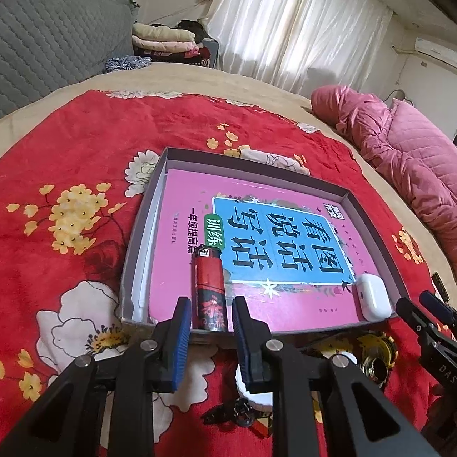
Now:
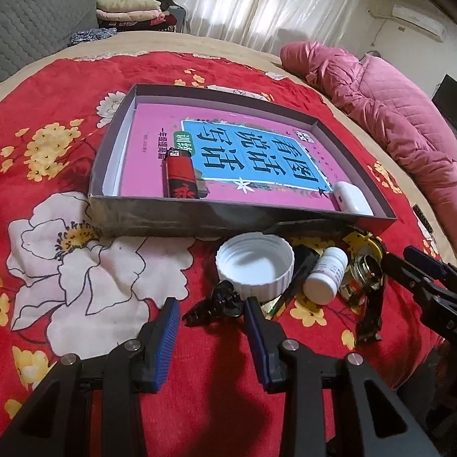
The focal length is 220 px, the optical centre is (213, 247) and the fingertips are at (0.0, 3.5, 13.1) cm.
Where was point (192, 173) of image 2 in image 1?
[221, 278]
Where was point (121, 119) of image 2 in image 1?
[150, 197]
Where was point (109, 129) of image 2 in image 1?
[139, 213]
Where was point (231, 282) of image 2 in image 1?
[246, 399]
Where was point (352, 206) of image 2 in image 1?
[371, 305]
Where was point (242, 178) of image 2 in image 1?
[269, 280]
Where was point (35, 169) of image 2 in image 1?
[61, 240]
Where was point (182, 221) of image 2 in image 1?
[208, 339]
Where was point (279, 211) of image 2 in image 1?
[300, 336]
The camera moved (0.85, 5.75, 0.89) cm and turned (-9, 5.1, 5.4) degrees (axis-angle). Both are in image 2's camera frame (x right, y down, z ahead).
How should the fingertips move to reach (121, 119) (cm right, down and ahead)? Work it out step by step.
Match in image 1: (150, 197)
Lens distortion: too large to triangulate
Depth by eye ≈ 18.0 cm
Right of the camera ≈ -9.3 cm
Down from the camera ≈ -12.8 cm
From the fingertips = (right, down, depth) − fingertips = (-9.3, -12.8, 18.0) − (0.0, 3.5, 13.1) = (-9.3, -16.3, 4.9) cm
If I closed now, would that point be between the fingertips? no
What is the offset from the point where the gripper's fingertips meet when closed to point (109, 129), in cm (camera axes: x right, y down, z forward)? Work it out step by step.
Match in image 1: (139, 213)
Lens distortion: too large to triangulate
Depth by eye ≈ 14.9 cm
Right of the camera ≈ -8.7 cm
Down from the camera ≈ -9.8 cm
From the fingertips = (right, down, depth) − fingertips = (-8.7, -9.8, 14.9) − (0.0, 3.5, 13.1) = (-8.7, -13.3, 1.8) cm
If I closed now, would that point be between the fingertips? no
